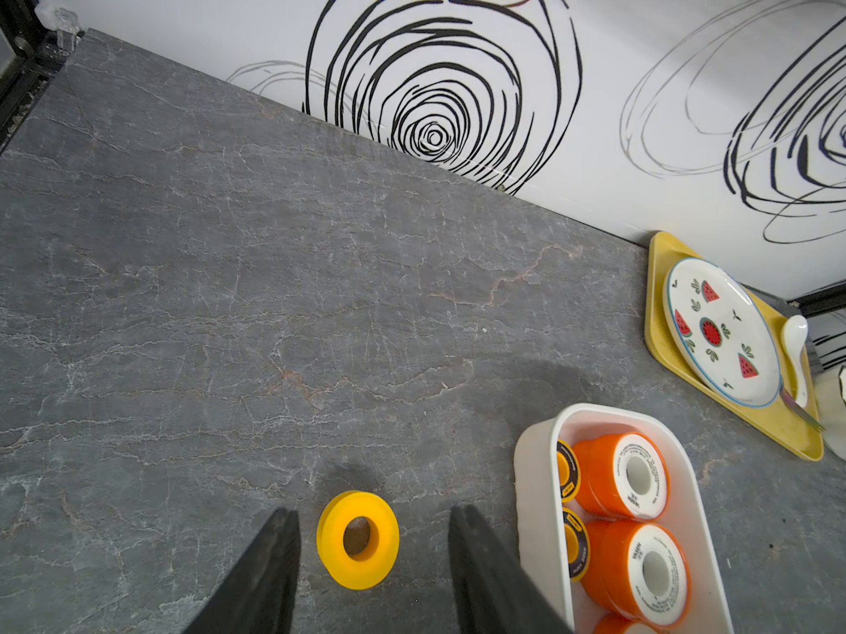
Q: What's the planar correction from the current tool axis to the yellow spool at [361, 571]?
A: 0.9 cm to the left / 17.1 cm down.
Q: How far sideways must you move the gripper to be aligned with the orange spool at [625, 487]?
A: 22.5 cm to the right.
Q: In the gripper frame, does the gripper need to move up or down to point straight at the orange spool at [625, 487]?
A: Down.
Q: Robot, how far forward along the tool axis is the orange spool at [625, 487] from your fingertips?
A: 15.7 cm.
